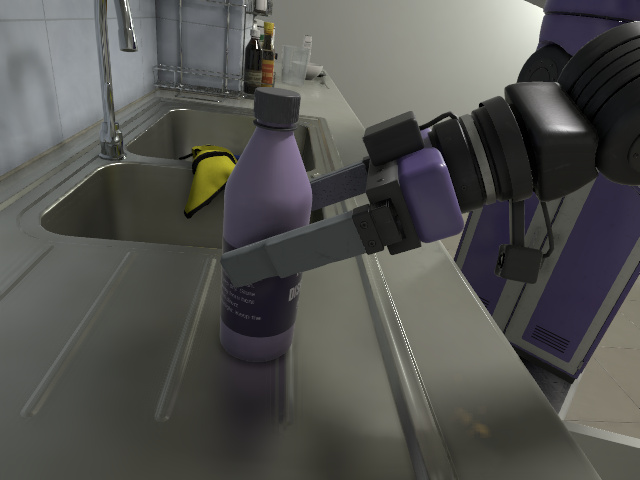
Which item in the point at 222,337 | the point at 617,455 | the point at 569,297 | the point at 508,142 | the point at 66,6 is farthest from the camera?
the point at 569,297

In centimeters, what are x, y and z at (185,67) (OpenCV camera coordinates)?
(-41.4, -53.1, 128.6)

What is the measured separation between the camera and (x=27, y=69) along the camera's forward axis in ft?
2.066

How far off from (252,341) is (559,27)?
0.648m

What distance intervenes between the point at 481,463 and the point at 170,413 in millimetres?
224

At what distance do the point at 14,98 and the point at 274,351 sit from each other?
56.3 cm

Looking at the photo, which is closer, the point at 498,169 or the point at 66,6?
the point at 498,169

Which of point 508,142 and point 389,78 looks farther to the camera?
point 389,78

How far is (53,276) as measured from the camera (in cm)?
42.0

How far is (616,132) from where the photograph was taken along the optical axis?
0.742ft

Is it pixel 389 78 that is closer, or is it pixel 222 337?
pixel 222 337

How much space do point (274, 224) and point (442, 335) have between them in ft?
0.738

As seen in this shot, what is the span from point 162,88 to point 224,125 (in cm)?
29.7

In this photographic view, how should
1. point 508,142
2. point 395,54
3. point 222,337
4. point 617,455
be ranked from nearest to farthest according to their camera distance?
point 508,142, point 222,337, point 617,455, point 395,54

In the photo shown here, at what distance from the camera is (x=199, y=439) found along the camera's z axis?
0.285m

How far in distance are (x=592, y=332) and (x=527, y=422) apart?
1.136m

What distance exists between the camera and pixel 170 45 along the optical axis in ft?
4.118

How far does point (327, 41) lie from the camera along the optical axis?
10.209ft

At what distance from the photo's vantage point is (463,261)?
146.6 cm

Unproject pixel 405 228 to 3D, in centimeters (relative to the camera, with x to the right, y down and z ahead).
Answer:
(5.2, -0.7, 25.2)

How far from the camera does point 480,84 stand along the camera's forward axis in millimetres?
3334

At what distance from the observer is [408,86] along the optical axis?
3304mm

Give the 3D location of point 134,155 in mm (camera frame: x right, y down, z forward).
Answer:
(-341, -155, 768)
